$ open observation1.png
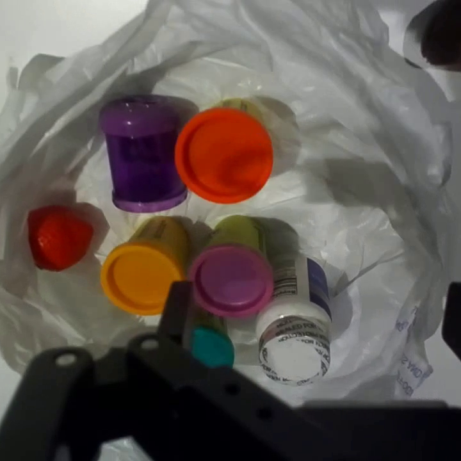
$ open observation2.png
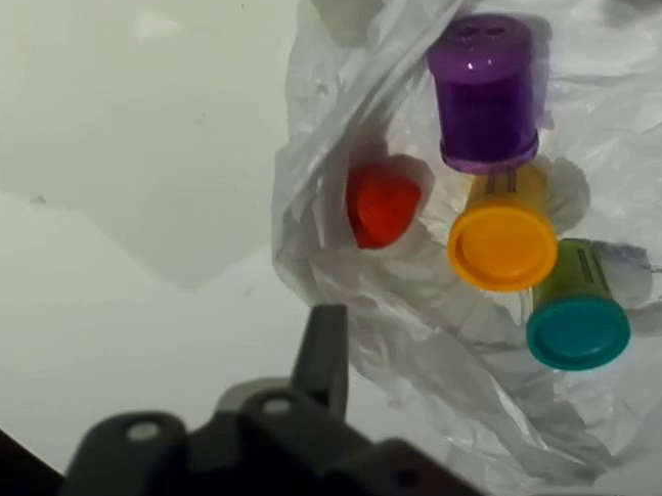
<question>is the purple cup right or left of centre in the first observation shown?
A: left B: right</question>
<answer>A</answer>
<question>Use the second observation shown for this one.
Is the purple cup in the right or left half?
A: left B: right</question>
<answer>B</answer>
